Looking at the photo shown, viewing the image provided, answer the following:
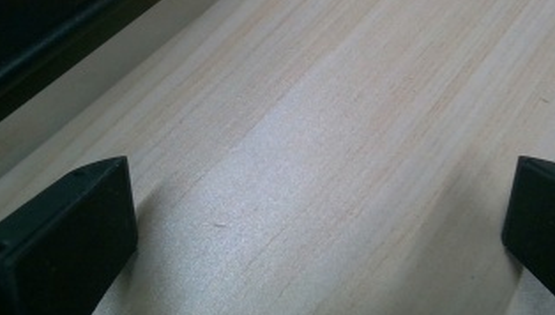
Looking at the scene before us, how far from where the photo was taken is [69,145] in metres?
0.146

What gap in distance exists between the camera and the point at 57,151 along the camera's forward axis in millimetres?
145

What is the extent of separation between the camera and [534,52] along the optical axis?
0.158 meters

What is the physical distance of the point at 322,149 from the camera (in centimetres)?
14.4

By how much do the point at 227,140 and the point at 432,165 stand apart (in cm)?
7.7

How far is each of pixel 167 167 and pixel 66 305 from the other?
0.074 metres

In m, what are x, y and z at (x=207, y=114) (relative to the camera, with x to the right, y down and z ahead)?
(-0.027, -0.017, 0.150)

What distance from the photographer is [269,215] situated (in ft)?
0.443

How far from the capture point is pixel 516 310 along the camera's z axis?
12.3 cm

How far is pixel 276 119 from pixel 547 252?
0.309 ft

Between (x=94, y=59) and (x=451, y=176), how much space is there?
0.150m

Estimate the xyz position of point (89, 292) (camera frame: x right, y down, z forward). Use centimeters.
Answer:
(-3.9, 2.8, 8.0)

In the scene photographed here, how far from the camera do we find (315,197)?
137 mm

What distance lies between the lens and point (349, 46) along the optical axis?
16.0 cm

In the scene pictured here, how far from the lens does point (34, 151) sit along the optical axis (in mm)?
145

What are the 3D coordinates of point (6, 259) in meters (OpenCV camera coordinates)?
(-0.041, 0.015, 0.058)

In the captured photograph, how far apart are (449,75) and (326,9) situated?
60 mm

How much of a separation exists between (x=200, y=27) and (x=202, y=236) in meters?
0.090
